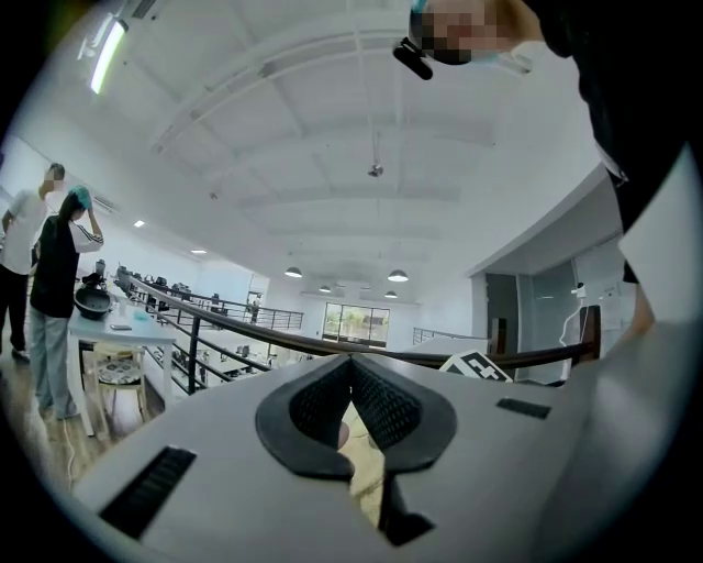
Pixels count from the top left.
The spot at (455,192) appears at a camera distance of 2.79 m.
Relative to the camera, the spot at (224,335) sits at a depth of 3.99 m.
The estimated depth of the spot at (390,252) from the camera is 5.51 m.
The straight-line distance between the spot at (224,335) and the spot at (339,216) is 4.71 m.
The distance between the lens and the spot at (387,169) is 2.61 m.
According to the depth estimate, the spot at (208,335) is 3.47 m from the camera.
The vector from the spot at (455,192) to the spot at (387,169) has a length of 1.48 m.
